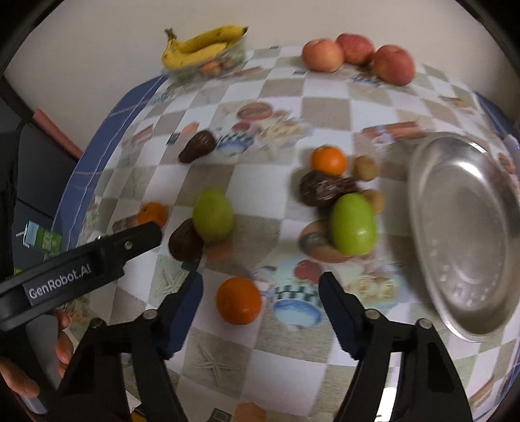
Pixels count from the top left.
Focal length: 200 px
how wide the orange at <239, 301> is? 0.035 m
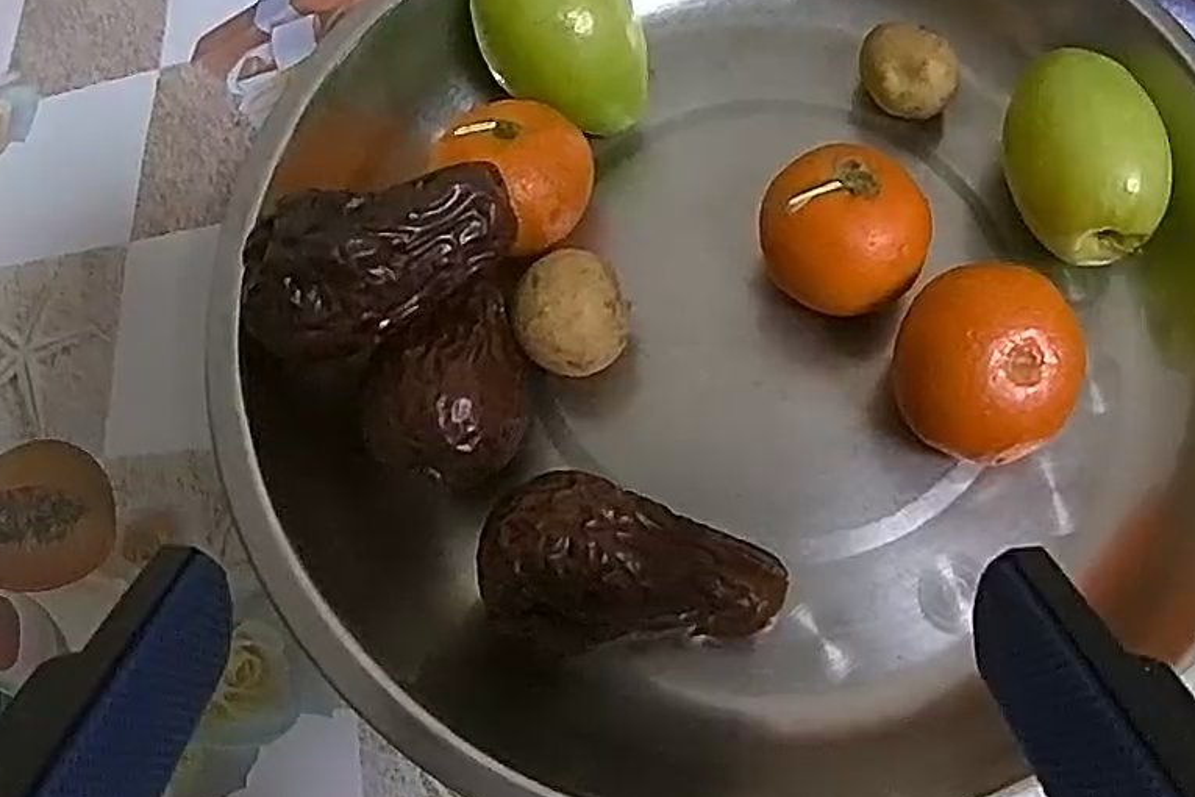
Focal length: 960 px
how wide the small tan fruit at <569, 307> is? 0.022 m
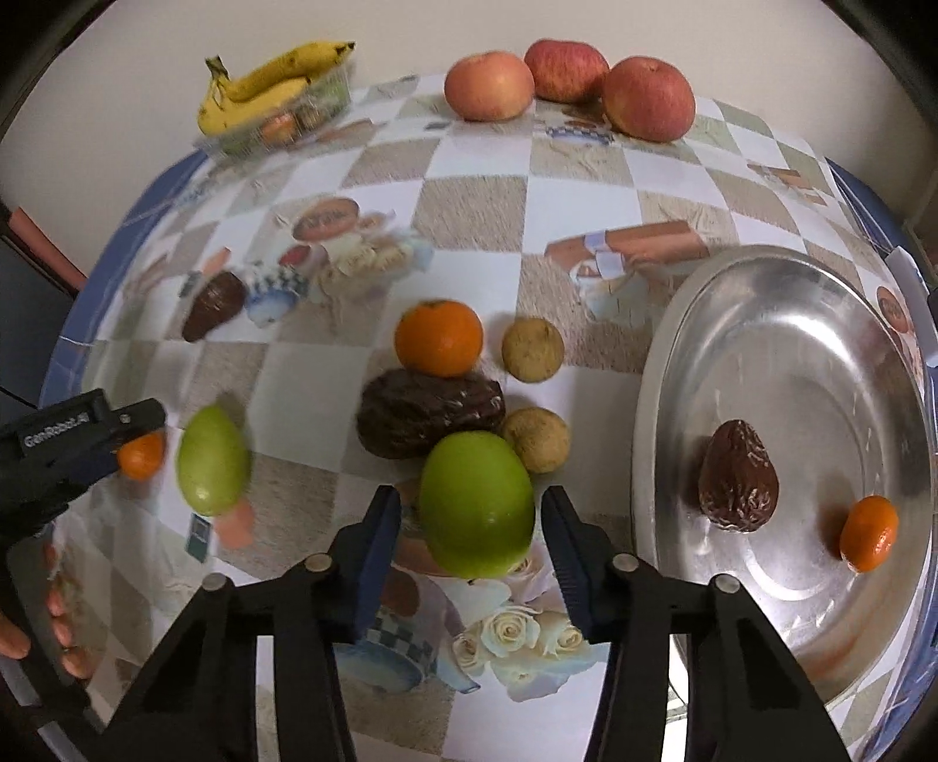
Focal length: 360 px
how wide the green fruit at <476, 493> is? 0.036 m
